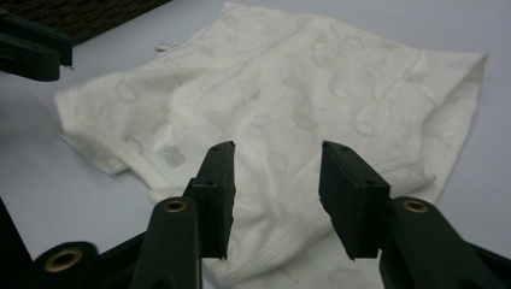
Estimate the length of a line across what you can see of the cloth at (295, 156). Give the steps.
Actual size: about 27.0 cm
Opposite edges: (56, 99), (441, 191)
Size in pixels = sqrt((441 - 56)^2 + (191 - 99)^2) = 396 px
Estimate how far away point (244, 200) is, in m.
0.159
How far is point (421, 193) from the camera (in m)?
0.151
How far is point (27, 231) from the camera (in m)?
0.164
